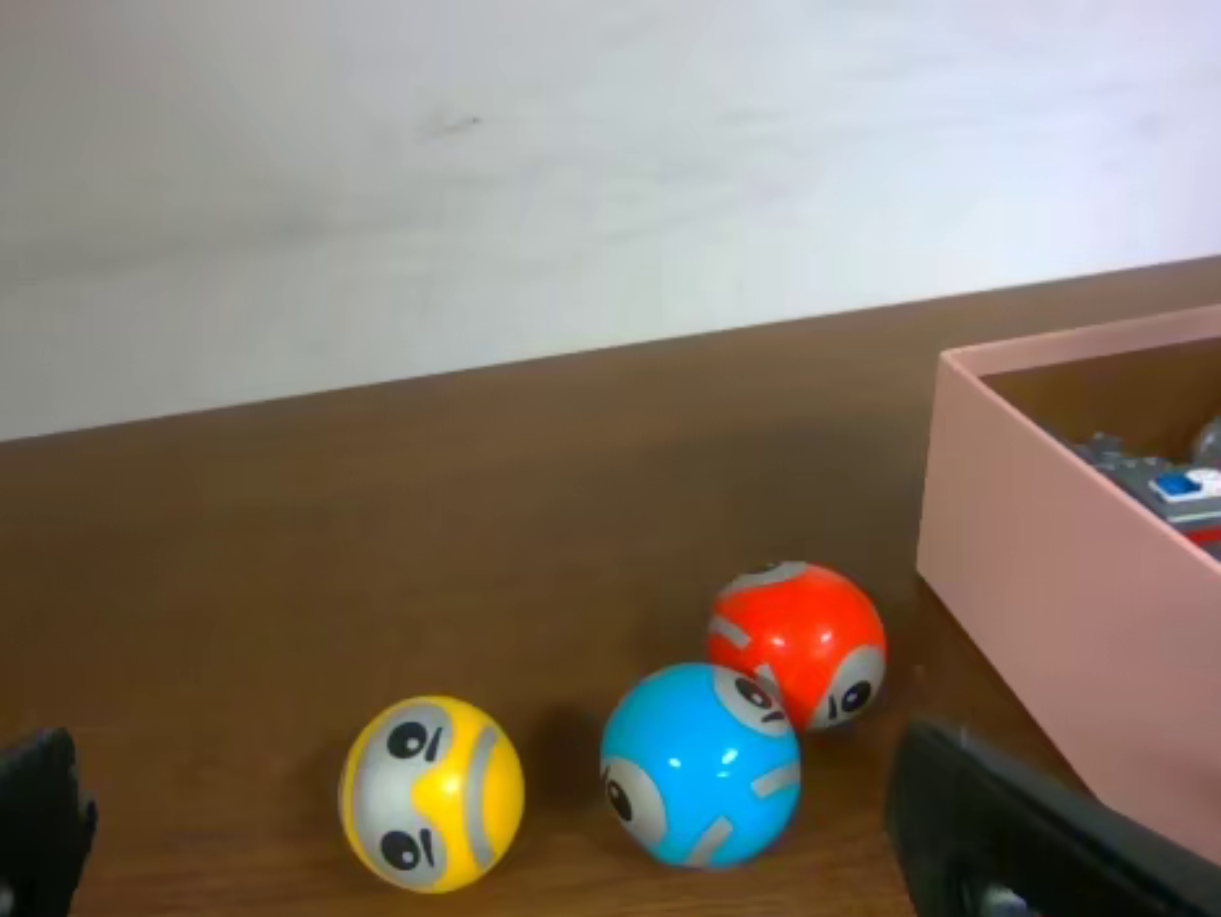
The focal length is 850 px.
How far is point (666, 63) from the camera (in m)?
0.529
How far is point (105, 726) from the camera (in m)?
0.360
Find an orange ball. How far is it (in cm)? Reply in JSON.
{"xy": [796, 632], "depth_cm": 27.2}
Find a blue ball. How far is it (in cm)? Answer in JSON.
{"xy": [697, 767], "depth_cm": 23.3}
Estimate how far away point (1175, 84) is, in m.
0.531
